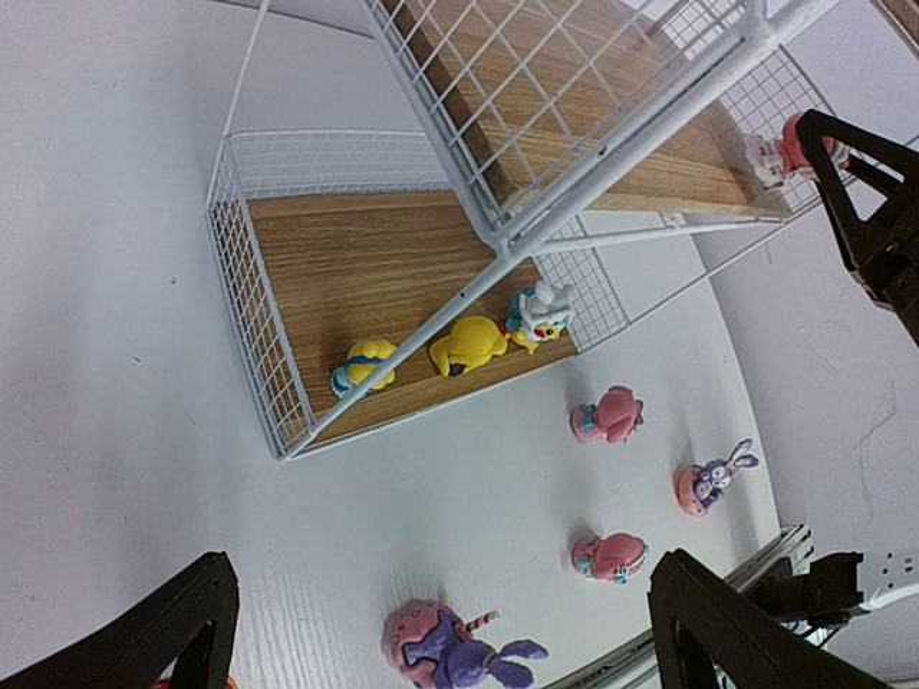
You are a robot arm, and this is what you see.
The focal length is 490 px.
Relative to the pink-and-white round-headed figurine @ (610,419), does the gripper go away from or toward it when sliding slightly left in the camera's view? away from
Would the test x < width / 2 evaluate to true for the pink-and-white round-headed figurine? no
